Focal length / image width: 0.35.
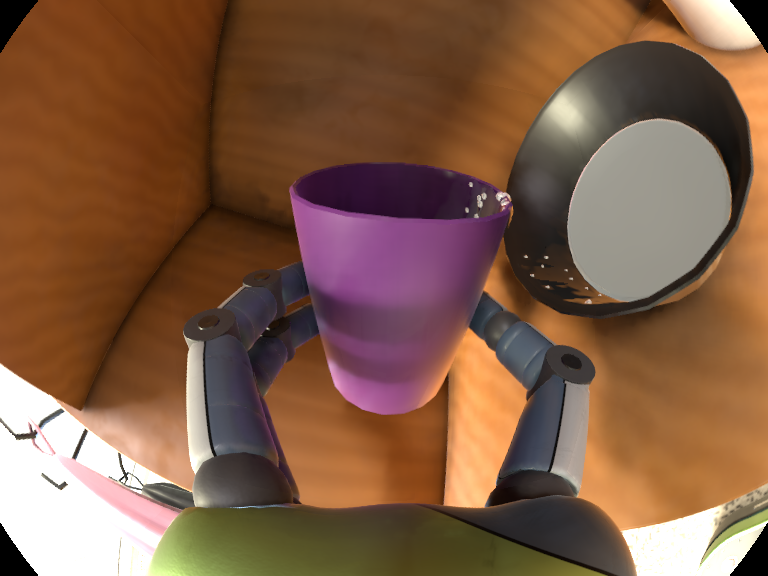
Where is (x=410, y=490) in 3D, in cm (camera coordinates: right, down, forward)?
(2.1, 16.0, 17.2)

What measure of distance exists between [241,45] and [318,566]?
0.28 meters

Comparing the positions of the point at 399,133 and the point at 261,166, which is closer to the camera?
the point at 399,133

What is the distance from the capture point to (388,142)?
206 millimetres

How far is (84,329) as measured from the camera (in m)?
0.11

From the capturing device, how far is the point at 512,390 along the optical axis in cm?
16.1

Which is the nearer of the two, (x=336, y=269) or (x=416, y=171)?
(x=336, y=269)

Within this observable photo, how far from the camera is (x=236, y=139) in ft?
0.68

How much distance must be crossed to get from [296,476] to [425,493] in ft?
0.34

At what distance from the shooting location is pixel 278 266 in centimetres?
25.5

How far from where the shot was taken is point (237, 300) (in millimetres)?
81

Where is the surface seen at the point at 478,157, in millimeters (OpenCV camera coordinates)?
(81, -112, 204)

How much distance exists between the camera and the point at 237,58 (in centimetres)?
14.6

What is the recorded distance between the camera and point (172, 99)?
12.5cm

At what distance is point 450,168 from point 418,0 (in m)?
0.15

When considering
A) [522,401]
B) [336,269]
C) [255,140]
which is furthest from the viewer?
[255,140]

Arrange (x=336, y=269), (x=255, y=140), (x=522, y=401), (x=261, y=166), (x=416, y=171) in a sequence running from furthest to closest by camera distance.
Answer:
1. (x=261, y=166)
2. (x=255, y=140)
3. (x=522, y=401)
4. (x=416, y=171)
5. (x=336, y=269)

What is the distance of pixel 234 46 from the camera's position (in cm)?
13.7

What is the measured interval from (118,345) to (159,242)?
0.331 ft

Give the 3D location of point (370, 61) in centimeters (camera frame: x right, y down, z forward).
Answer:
(-1.0, -17.0, 15.3)

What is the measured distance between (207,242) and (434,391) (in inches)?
10.10

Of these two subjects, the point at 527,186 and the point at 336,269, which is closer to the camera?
the point at 336,269

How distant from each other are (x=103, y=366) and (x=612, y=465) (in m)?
0.34
